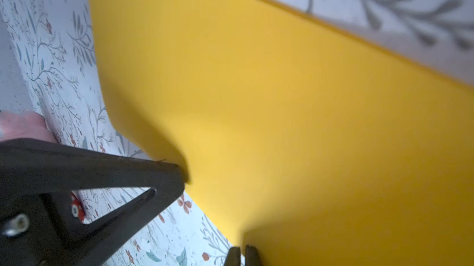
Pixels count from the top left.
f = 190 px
Which side of the fingers is the pink-and-white plush toy seen at (19, 124) on, and how far over? Tell me briefly.
Approximately 315 mm to the left.

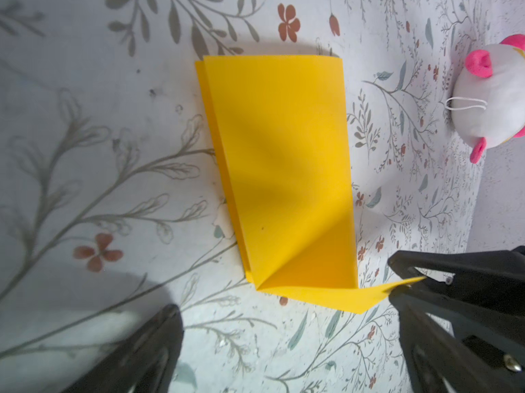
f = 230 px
Which side of the fingers is the yellow paper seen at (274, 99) on, and how far over? Tell me briefly.
Approximately 7 mm to the left.

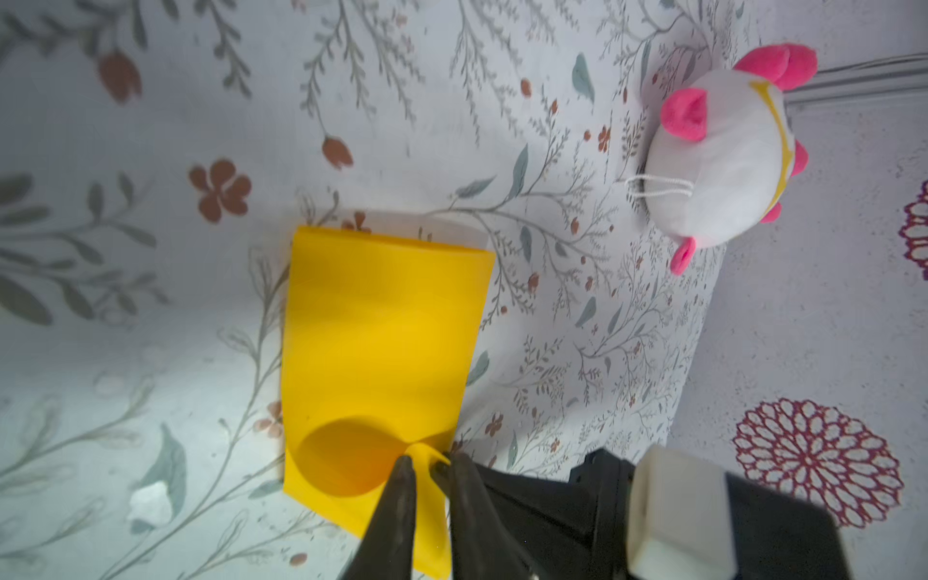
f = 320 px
Which side of the fingers is the plush toy on, and how far over? Tell me briefly.
Approximately 195 mm to the right.

